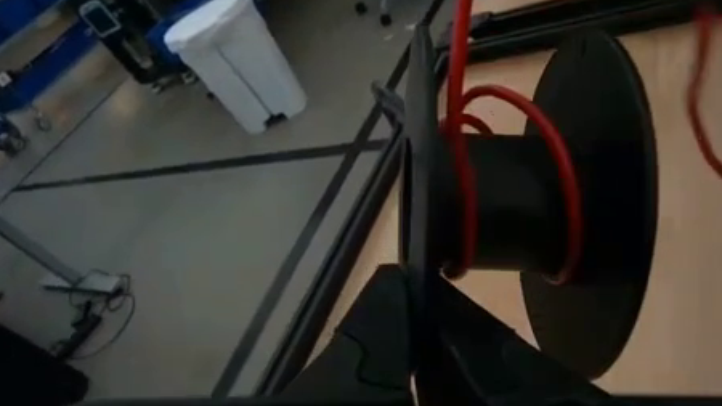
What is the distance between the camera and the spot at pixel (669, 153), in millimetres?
391 mm or so.
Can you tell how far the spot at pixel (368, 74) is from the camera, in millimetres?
It's 2571 mm away.
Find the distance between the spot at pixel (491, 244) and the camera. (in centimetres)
That's 12.0 cm.
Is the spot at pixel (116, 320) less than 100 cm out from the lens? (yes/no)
no
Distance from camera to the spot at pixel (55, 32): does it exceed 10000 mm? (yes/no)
no
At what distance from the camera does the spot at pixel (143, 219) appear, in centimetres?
Roughly 268.4 cm from the viewpoint.
